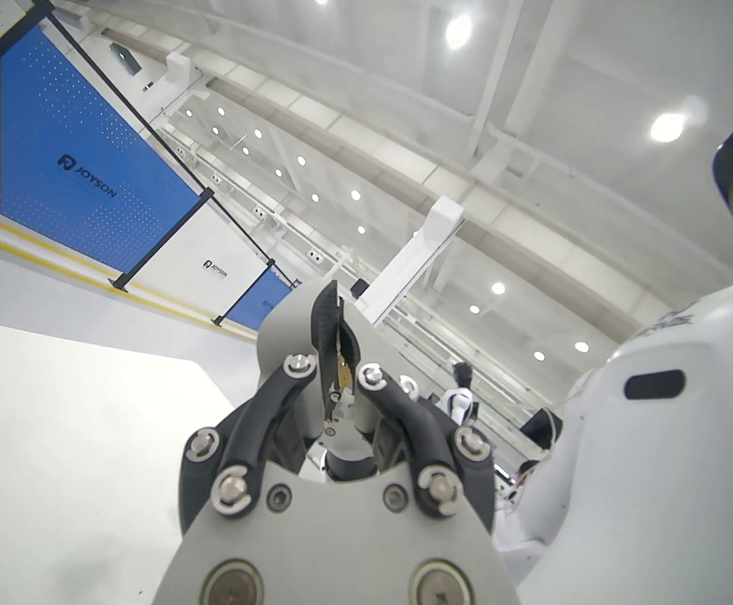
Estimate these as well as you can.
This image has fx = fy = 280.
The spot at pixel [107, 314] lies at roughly 1.78 metres from the camera.
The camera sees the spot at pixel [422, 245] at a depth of 7.10 metres.
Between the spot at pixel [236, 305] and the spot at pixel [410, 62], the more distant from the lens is the spot at pixel [410, 62].
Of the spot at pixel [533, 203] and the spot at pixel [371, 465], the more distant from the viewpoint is the spot at pixel [533, 203].
